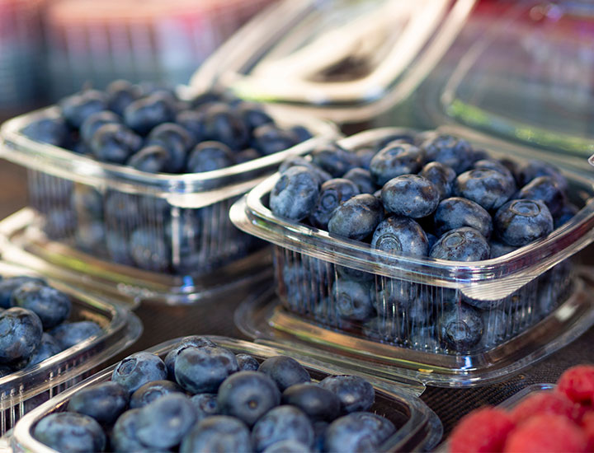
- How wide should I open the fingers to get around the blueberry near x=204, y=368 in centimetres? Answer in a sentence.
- It's about 1.7 cm across.
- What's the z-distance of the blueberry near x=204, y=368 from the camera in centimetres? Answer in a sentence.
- I'd estimate 30.7 cm.
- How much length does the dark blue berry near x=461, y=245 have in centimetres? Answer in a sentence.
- I'd say 1.7 cm.
